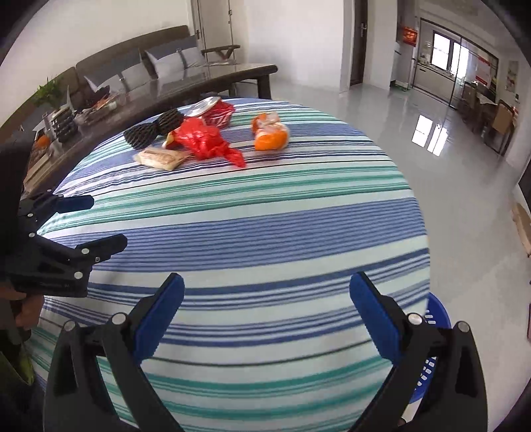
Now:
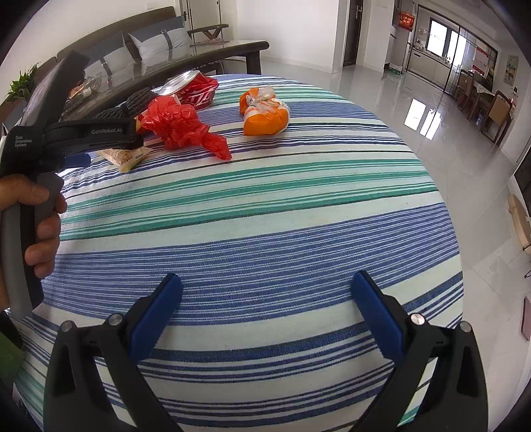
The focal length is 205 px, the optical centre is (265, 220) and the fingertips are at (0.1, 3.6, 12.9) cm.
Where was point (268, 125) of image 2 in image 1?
[273, 143]
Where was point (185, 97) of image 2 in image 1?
[207, 118]
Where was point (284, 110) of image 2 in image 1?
[285, 131]
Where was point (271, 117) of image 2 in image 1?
[275, 137]
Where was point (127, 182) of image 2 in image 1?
[164, 181]
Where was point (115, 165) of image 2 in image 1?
[152, 169]
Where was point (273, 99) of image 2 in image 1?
[278, 123]
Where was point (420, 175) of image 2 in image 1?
[395, 177]
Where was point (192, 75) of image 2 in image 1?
[214, 101]
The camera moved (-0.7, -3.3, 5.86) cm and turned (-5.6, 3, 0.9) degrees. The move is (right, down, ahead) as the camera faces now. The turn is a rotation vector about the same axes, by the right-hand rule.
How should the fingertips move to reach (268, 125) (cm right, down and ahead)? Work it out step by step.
Match in image 1: (273, 143)
Lens distortion: small
Corrected for the turn = (273, 143) rotated by (5.6, -3, -0.9) degrees = (261, 119)
Shift in x = 261 - 268 = -7 px, too small to triangulate
Depth by eye ≈ 16.3 cm
Right of the camera ≈ 0.3 cm
Down from the camera ≈ -8.1 cm
From the fingertips = (right, down, depth) - fingertips = (0.3, -8.1, 16.3) - (0.1, 3.6, 12.9) = (0.2, -11.7, 3.4) cm
Between the fingers? no
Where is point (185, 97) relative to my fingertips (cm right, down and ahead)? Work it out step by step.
Match in image 1: (207, 118)
Lens distortion: too large to triangulate
Depth by eye ≈ 22.9 cm
Right of the camera ≈ -11.0 cm
Down from the camera ≈ -17.0 cm
From the fingertips = (right, down, depth) - fingertips = (-11.0, -17.0, 22.9) - (0.1, 3.6, 12.9) = (-11.1, -20.6, 10.0) cm
Between the fingers? no
